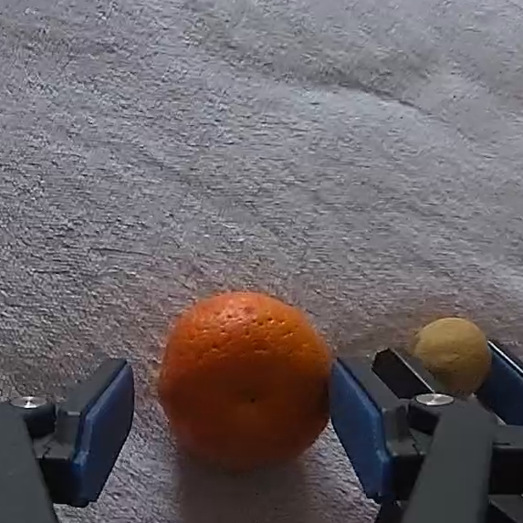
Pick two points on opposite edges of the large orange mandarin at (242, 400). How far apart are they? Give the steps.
True size ≈ 4.6 cm
Opposite edges: (239, 470), (248, 292)
Size in pixels = sqrt((248 - 239)^2 + (470 - 292)^2) = 178 px
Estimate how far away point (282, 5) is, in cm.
28.4
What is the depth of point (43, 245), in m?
0.193
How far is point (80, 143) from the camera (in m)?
0.217
